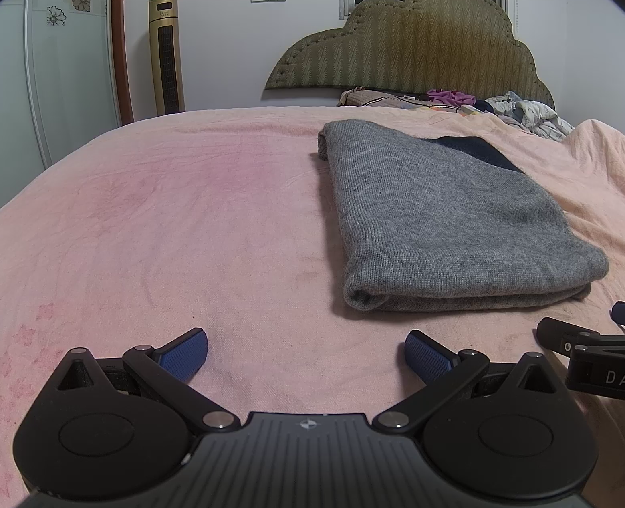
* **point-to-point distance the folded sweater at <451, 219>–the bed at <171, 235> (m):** 0.198
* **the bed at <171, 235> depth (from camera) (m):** 0.197
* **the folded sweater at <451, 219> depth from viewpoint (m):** 0.188
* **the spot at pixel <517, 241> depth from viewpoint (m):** 0.165
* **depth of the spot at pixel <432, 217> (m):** 0.183
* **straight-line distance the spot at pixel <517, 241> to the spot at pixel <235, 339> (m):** 0.183
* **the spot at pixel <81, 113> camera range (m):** 0.857
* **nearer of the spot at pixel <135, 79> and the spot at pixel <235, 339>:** spot at pixel <235, 339>
